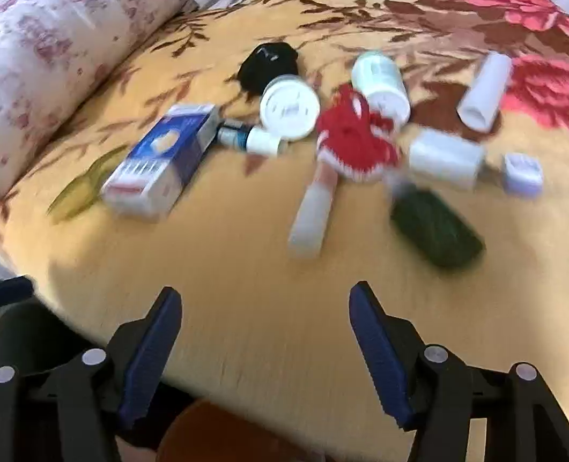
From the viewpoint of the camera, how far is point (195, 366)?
6.63 inches

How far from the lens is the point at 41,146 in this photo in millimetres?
366

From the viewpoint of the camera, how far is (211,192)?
0.23m

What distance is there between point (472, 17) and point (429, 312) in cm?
46.0

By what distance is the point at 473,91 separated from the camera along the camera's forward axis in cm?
23.9

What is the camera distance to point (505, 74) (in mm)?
243

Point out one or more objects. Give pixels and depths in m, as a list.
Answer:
- red crumpled wrapper (355, 141): 0.215 m
- flowered bolster (58, 47): 0.328 m
- white tube (483, 90): 0.234 m
- blue-and-white carton (160, 165): 0.222 m
- dark green pouch (435, 232): 0.150 m
- round white lidded tub (288, 106): 0.242 m

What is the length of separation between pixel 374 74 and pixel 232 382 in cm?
25.0

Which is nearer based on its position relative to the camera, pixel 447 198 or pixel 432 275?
pixel 432 275

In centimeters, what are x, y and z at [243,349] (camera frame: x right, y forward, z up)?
(-2.0, 15.8, -6.0)

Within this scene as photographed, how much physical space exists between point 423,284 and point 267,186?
0.12 m

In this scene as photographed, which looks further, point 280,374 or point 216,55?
point 216,55

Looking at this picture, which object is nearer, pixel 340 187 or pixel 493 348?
pixel 493 348

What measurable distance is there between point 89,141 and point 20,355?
26.4cm

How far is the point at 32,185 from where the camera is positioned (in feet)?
0.99

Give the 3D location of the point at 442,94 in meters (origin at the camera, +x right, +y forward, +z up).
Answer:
(0.156, 0.277, 0.130)

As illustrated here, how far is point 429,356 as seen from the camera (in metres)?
0.07

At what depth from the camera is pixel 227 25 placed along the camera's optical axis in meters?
0.49
